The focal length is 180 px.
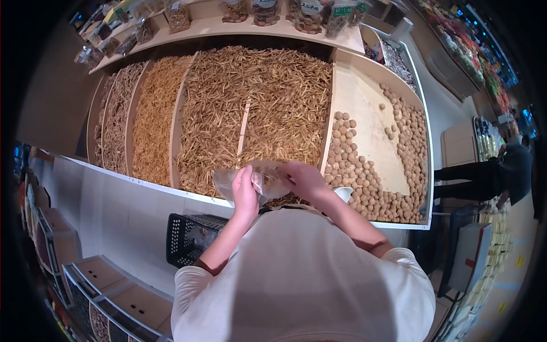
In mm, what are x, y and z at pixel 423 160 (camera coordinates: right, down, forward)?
(829, -106, 747)

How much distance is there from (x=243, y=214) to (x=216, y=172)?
0.777ft

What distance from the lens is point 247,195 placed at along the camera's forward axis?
0.401 metres

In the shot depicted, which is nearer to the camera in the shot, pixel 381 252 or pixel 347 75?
pixel 381 252

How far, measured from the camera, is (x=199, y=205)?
4.688ft

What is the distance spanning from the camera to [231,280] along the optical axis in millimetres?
241

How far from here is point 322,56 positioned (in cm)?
56.6

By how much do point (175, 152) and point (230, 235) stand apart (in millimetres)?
457

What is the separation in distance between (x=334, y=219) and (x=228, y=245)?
0.273 meters

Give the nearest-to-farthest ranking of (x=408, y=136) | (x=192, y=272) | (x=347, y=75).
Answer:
1. (x=192, y=272)
2. (x=347, y=75)
3. (x=408, y=136)

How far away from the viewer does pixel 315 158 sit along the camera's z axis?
642mm

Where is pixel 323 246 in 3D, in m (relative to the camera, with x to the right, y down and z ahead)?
(0.083, 0.130, 0.309)

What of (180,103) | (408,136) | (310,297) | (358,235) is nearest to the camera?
(310,297)

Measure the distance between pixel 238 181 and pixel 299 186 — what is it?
149 millimetres

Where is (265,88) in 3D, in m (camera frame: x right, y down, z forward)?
(-0.051, -0.318, 0.555)

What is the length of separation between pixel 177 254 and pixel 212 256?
3.011 ft

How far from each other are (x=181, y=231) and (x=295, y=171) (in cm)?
111.6

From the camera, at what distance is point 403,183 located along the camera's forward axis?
73.3 cm

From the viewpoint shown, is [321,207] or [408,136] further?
[408,136]

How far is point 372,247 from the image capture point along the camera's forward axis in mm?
382

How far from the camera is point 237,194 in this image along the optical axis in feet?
1.337

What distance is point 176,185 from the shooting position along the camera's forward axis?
26.15 inches

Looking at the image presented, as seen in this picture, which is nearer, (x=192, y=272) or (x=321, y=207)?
(x=192, y=272)
